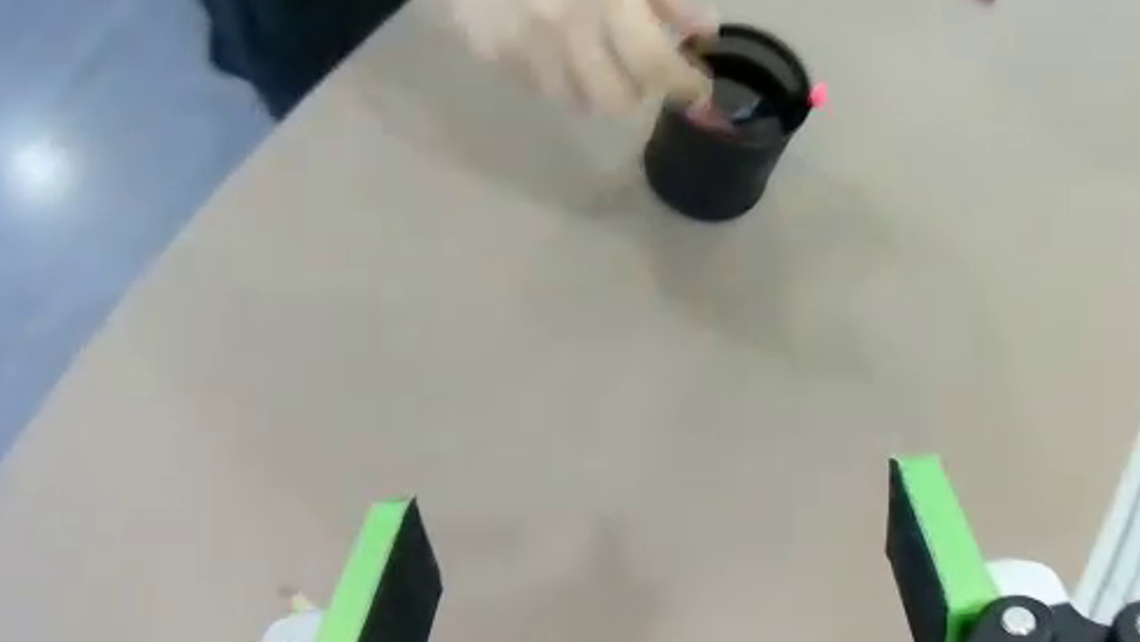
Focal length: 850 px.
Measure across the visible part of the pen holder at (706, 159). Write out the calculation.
Physical span ≈ 12.2 cm
Opposite edges: (677, 211), (775, 39)
Span in the image = sqrt((775 - 677)^2 + (211 - 39)^2) = 198 px
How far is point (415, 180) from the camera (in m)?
0.522
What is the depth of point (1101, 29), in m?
0.667
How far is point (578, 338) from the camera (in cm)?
49.9
